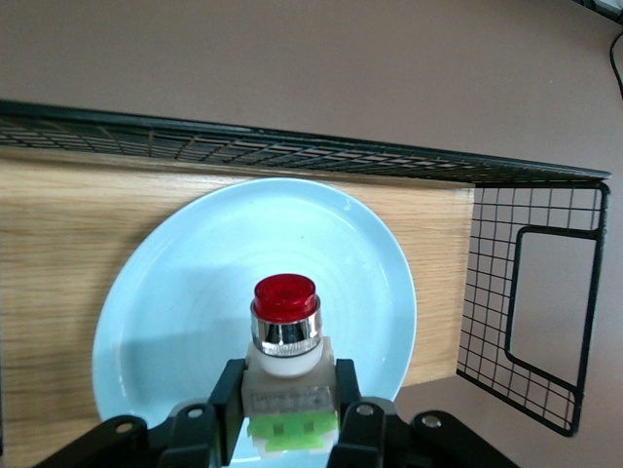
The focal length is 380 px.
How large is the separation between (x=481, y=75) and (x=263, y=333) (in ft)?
1.586

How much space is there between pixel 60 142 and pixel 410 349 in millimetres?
228

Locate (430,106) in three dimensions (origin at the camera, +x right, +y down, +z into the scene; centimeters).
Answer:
(14.1, -15.9, 45.5)

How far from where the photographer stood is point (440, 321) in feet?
0.962

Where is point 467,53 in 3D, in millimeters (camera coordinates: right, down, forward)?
(191, -231, 468)

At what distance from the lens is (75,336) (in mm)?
192

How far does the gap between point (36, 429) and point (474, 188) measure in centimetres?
31.6

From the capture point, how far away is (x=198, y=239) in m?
0.202

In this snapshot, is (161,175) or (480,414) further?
(480,414)

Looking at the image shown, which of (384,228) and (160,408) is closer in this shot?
(160,408)

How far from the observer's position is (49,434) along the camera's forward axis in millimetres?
193

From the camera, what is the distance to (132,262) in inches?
7.02

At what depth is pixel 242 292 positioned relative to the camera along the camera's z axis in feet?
0.718

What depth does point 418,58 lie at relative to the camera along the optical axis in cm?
43.8

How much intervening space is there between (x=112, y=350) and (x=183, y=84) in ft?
0.821

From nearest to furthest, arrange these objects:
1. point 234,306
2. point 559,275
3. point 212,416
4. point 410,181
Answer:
point 212,416, point 234,306, point 410,181, point 559,275

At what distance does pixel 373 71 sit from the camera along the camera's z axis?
41.6 cm
